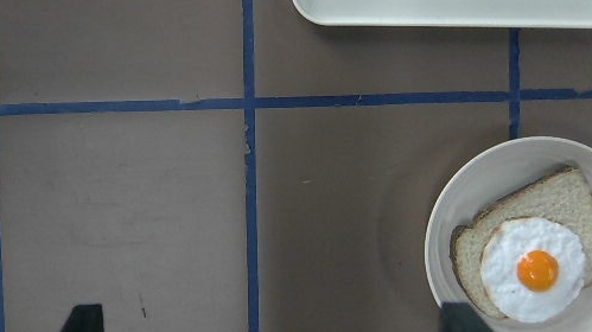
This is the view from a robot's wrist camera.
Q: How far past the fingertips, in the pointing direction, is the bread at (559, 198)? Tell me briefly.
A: About 317 millimetres.
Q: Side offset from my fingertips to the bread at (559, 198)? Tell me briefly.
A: Close to 282 millimetres right.
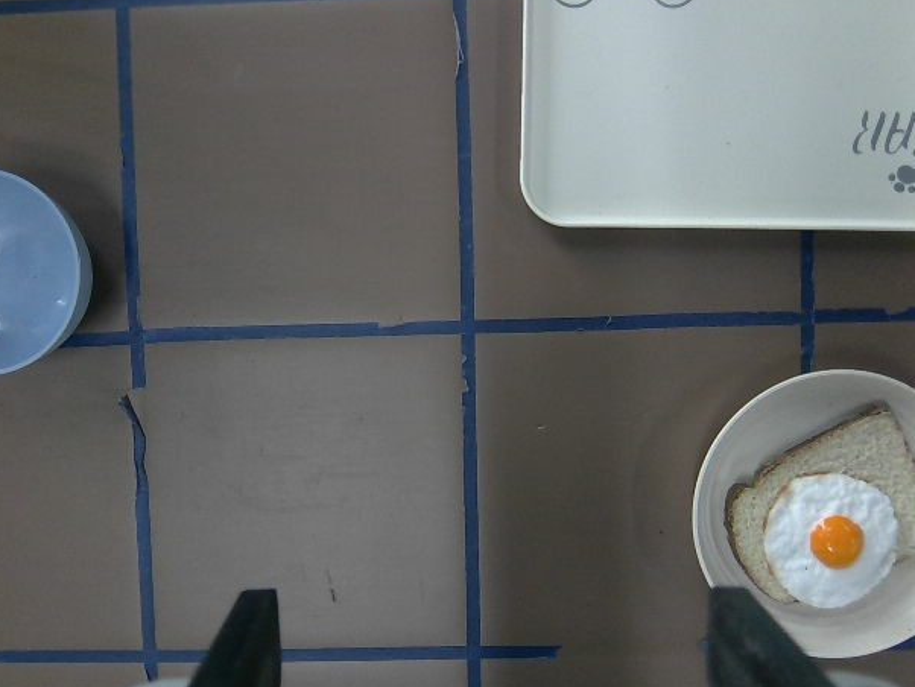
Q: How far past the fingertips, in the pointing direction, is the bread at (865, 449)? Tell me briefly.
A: About 318 millimetres.
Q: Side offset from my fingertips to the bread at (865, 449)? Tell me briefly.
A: Close to 284 millimetres right.
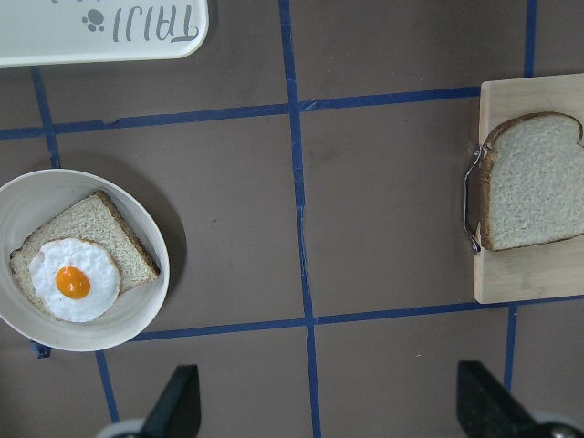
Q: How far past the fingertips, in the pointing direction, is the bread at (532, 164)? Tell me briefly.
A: About 269 millimetres.
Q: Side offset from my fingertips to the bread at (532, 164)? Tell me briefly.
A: Close to 225 millimetres right.
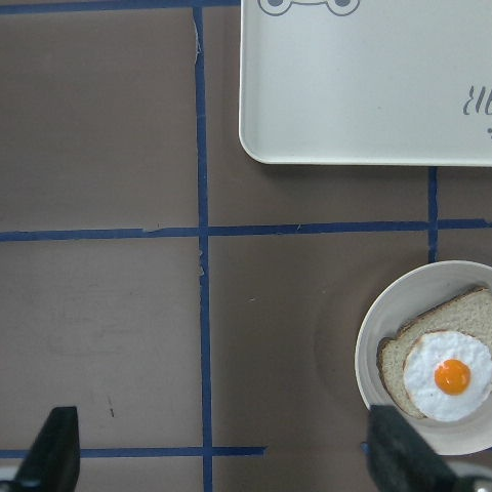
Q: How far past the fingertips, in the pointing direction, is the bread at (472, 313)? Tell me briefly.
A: About 316 millimetres.
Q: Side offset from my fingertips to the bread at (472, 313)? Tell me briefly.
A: Close to 282 millimetres right.
